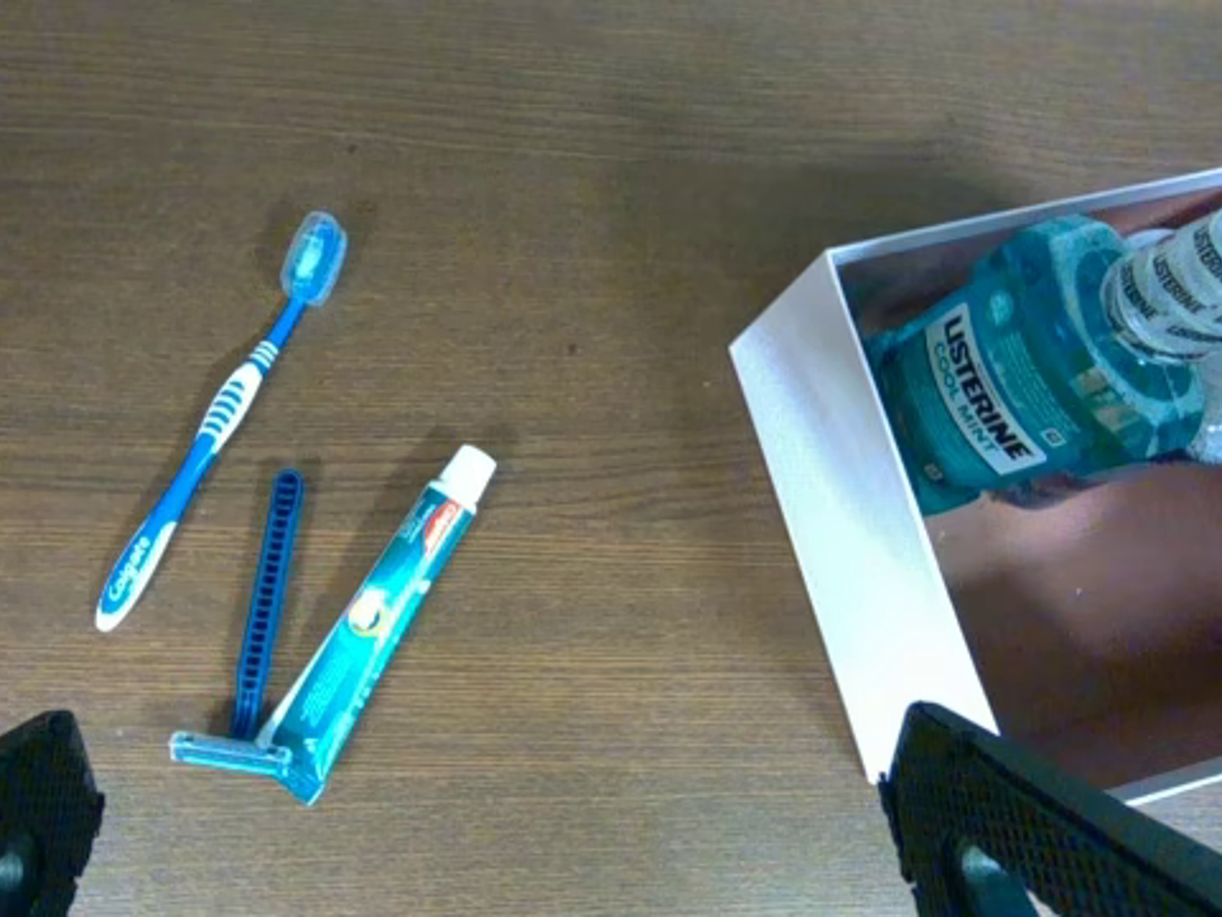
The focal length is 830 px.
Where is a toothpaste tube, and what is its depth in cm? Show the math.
Location: (311, 722)
Opposite edges: (280, 780), (465, 446)
Span in pixels = sqrt((465 - 280)**2 + (780 - 446)**2) = 382 px
Real span ~ 14.2 cm
Depth = focal length * real span / span in pixels = 830 * 14.2 / 382 = 30.9 cm
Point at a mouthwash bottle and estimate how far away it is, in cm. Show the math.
Location: (1037, 380)
Opposite edges: (1072, 218), (1133, 462)
Span in pixels = sqrt((1133 - 1072)**2 + (462 - 218)**2) = 252 px
Real span ~ 7.2 cm
Depth = focal length * real span / span in pixels = 830 * 7.2 / 252 = 23.7 cm
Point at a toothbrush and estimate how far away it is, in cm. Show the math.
Location: (319, 250)
Opposite edges: (111, 630), (336, 222)
Span in pixels = sqrt((336 - 111)**2 + (630 - 222)**2) = 466 px
Real span ~ 18.4 cm
Depth = focal length * real span / span in pixels = 830 * 18.4 / 466 = 32.8 cm
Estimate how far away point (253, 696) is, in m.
0.31
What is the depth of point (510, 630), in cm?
33.1
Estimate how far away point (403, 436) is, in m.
0.35
